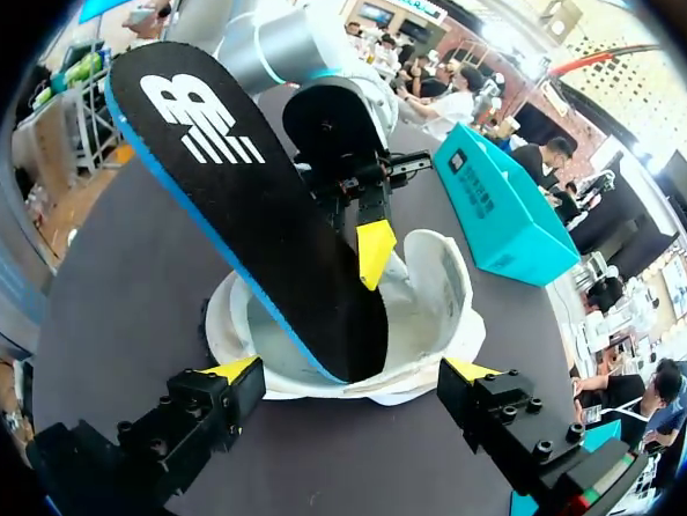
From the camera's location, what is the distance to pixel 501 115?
414.8 cm

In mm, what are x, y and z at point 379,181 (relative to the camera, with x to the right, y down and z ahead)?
(28, -60, 181)

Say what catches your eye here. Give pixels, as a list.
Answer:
- shoe (429,301)

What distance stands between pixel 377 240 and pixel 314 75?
22.0cm

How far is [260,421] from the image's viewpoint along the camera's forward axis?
169mm

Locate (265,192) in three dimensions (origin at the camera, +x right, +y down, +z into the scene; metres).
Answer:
(-0.031, -0.026, 0.091)

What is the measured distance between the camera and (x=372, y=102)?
8.79 inches

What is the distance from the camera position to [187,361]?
174mm

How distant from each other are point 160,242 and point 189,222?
0.044 meters

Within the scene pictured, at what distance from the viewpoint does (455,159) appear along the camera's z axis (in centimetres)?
50.3

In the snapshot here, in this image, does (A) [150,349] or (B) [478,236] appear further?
(B) [478,236]

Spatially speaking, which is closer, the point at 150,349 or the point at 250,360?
the point at 250,360

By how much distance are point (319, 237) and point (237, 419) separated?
9.1 centimetres

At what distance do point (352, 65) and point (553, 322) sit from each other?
26.73 inches

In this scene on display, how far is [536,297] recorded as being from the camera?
44.5 cm

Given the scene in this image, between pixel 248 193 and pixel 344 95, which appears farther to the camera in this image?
pixel 344 95

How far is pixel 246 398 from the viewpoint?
0.269ft

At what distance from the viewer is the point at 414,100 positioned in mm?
1887
